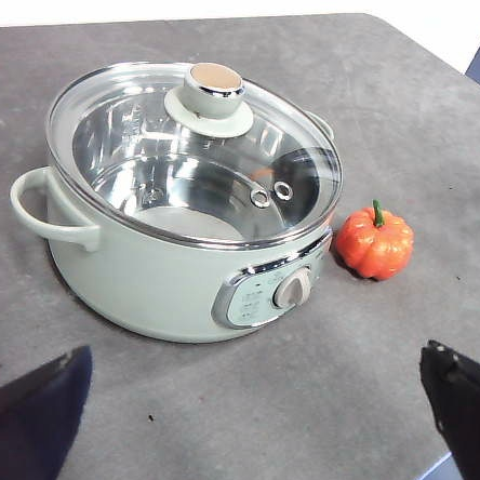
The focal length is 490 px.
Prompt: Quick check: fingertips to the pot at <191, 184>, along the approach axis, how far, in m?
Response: 0.391 metres

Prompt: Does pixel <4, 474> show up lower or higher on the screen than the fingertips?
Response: lower

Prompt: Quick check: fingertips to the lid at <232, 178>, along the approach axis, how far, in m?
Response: 0.392 metres

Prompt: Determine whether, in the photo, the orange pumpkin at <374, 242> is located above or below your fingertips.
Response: above

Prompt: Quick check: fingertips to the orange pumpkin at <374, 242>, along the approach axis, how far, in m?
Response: 0.375 metres

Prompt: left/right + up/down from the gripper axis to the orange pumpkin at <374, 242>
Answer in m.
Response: right by 0.122 metres, then down by 0.092 metres

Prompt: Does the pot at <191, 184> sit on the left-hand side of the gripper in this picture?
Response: yes

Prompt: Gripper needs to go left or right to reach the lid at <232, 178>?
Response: left

